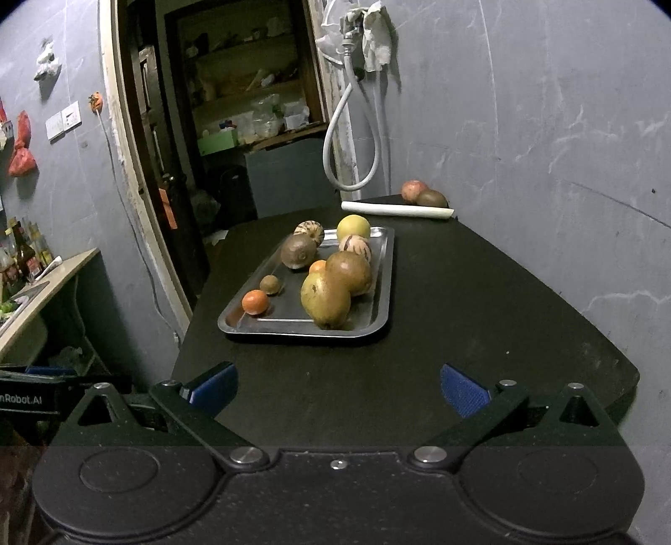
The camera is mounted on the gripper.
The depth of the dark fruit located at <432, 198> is 23.6 inches.
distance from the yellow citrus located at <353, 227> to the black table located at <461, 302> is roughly 8.3 inches
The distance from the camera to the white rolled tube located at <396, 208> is 24.4 inches.
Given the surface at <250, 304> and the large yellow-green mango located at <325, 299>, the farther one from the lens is the surface at <250, 304>.
